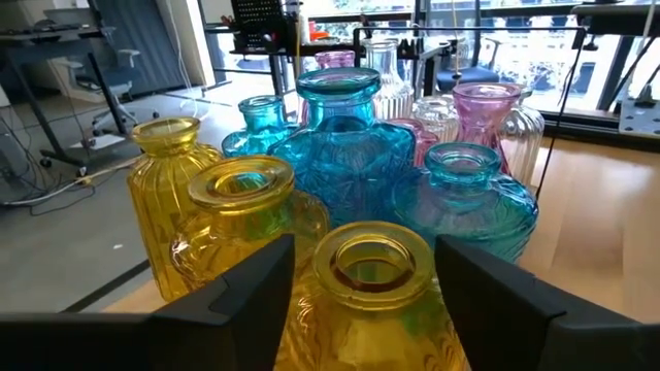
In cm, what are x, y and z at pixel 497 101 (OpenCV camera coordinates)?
(9.1, -4.9, 18.3)

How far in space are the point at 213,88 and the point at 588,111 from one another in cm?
424.8

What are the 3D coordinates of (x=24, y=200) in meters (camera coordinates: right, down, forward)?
(-2.044, 0.073, 2.187)

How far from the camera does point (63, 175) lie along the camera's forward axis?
248.5 centimetres

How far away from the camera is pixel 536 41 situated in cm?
261.5

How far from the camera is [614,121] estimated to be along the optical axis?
0.489 metres

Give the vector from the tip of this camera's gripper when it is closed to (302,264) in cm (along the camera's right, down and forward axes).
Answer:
(-2.1, 0.9, 1.6)

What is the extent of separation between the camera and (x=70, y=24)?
7.521 feet

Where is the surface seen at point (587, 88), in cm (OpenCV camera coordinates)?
(212.2, -84.5, 275.5)

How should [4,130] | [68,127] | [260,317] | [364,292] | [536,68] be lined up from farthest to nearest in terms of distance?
[68,127] → [536,68] → [4,130] → [364,292] → [260,317]

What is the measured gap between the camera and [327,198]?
0.170 m

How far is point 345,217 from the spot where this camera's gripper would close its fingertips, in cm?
6.3

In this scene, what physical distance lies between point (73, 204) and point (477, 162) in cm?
265.6

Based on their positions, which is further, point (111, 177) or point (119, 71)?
point (119, 71)

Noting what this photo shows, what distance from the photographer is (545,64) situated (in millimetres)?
2652

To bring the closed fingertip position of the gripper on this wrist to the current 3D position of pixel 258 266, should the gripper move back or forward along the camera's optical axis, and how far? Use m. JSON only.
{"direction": "back", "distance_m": 0.030}

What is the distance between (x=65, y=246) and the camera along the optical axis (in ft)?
5.757

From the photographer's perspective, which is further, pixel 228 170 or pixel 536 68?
pixel 536 68

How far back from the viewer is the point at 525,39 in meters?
2.645

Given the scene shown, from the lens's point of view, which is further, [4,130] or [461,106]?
[4,130]

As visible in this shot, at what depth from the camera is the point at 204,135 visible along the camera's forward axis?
305.9 centimetres

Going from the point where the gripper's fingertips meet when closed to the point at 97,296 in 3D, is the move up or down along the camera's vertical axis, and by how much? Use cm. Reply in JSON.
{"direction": "down", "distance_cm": 44.5}

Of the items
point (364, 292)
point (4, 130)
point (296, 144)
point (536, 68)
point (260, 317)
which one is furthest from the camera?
point (536, 68)

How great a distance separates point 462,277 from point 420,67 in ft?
7.405

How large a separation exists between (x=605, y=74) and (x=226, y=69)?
3.695 m

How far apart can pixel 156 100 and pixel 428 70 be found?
340.3 cm

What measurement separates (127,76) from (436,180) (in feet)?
12.133
